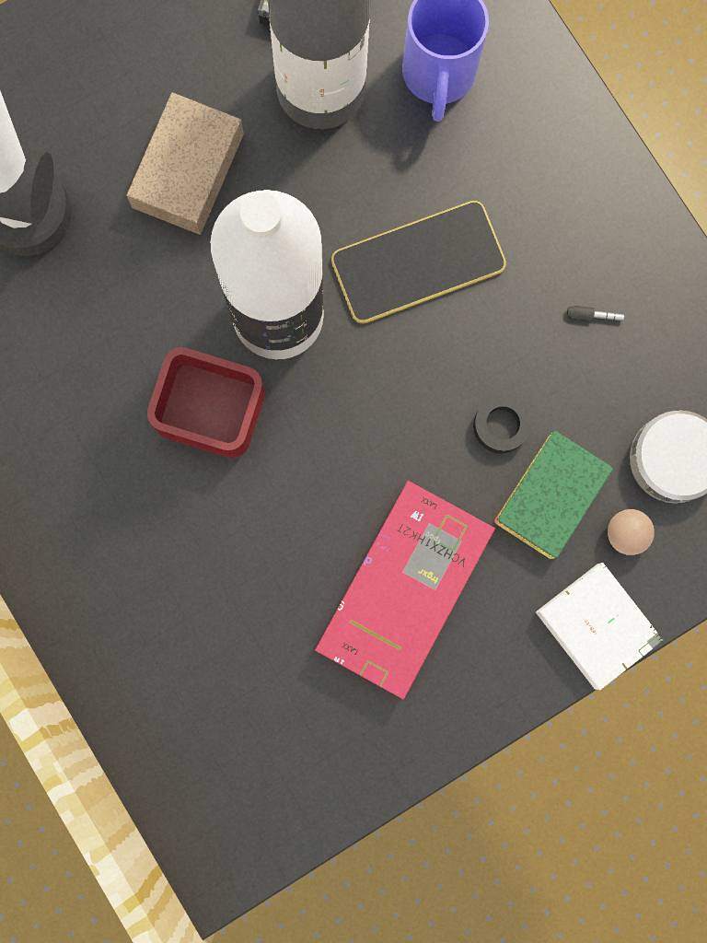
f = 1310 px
Seen from the camera, pixel (420, 550) lies at a depth of 1.21 metres.
Judging by eye, the bin at pixel (206, 402) is 1.25 metres from the camera.
The plug at pixel (591, 313) lies at roughly 1.26 metres from the camera.
Between pixel (647, 811) and the box at pixel (405, 589), the nearer to the camera turns out to be the box at pixel (405, 589).
Pixel (142, 179) has a depth from the camera of 1.24 metres.
